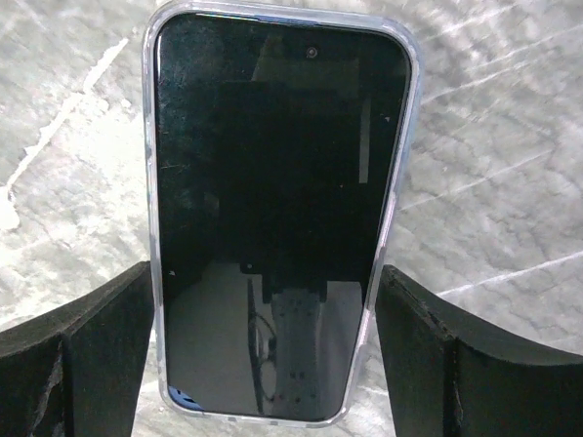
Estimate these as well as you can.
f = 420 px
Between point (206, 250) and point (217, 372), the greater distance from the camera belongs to point (217, 372).
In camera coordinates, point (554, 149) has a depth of 15 cm.
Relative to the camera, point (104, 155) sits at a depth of 16 cm.
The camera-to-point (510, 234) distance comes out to 16 cm.
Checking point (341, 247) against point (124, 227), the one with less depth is point (341, 247).
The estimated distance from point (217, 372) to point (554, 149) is 15 cm.
